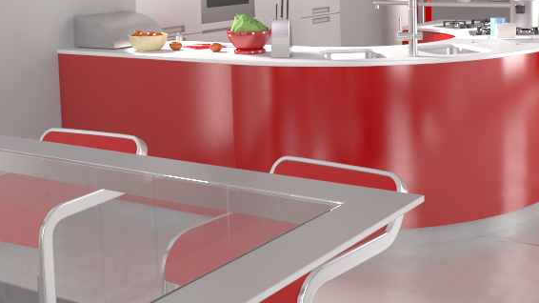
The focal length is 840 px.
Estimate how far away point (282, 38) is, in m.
4.04
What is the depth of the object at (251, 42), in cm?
426.6
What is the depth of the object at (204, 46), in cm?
459.9
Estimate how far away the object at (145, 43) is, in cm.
448.9
